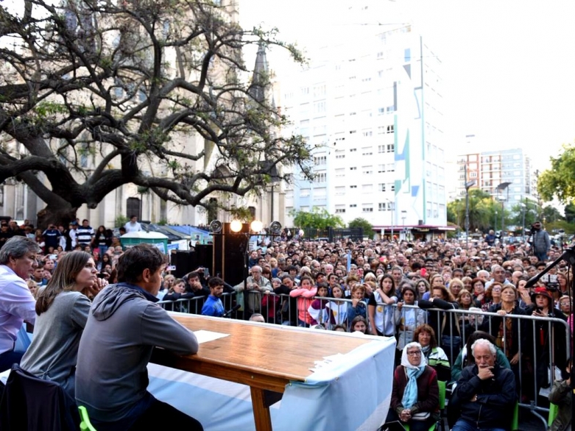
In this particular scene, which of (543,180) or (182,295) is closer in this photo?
(182,295)

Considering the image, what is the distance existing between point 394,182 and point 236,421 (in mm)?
65673

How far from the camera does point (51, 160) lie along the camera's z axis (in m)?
13.0

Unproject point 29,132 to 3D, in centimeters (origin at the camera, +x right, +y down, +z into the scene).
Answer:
(-601, -193, 1092)

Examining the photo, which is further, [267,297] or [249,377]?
[267,297]

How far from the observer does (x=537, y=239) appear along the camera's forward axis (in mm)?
15797

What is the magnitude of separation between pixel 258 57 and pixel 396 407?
1568 cm

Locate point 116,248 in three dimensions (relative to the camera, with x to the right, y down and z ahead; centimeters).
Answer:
(-523, 102, 1439)

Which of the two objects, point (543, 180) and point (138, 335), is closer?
point (138, 335)

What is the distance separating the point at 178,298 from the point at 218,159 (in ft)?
24.1

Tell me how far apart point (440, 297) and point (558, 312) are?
156 cm

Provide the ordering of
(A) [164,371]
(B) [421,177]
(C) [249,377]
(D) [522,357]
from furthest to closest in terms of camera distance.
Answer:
(B) [421,177], (D) [522,357], (A) [164,371], (C) [249,377]

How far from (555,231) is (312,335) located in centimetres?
8298

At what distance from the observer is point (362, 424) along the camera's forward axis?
2.86m

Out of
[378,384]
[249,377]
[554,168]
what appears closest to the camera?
[249,377]

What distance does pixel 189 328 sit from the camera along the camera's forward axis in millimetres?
3644

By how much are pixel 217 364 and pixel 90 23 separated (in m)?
13.1

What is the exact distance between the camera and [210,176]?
13.9m

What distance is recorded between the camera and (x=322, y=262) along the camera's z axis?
43.7ft

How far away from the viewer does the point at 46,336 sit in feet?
10.2

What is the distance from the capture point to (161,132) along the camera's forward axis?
485 inches

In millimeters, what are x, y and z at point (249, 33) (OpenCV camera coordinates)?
(-1119, -5323, 13751)

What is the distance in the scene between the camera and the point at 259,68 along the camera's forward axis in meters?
17.0
